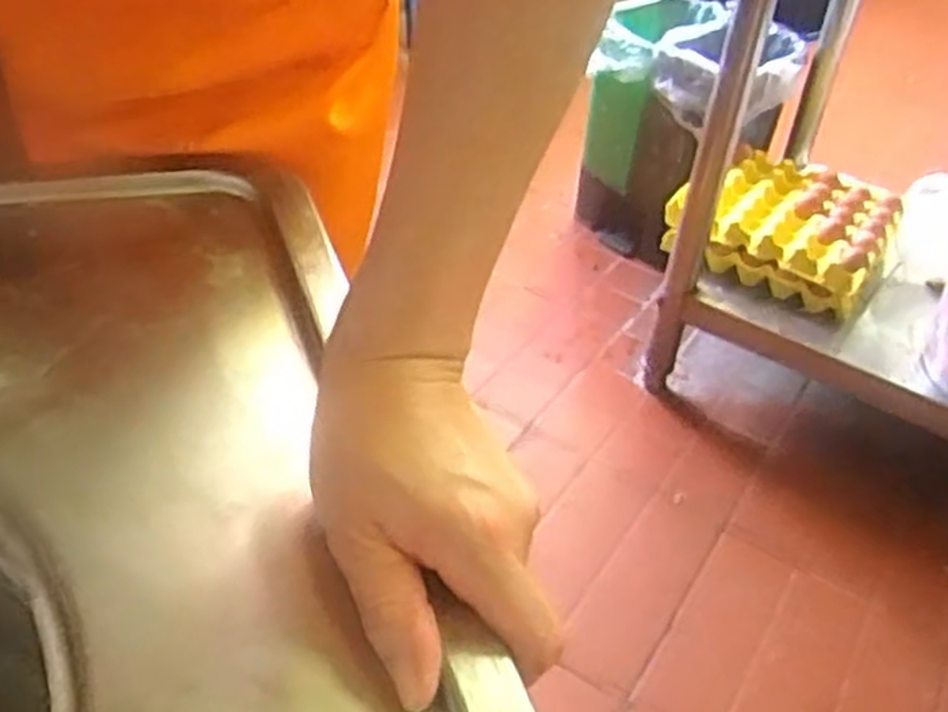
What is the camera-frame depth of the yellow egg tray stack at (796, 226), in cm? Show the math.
Edge pixels: (673, 194), (884, 273)
Real span across the view: about 33.6 cm
Apparent span = sqrt((884 - 673)^2 + (273 - 194)^2) = 225 px
Focal length: about 950 px
Distance from the camera = focal length * real span / apparent span = 950 * 33.6 / 225 = 141.9 cm
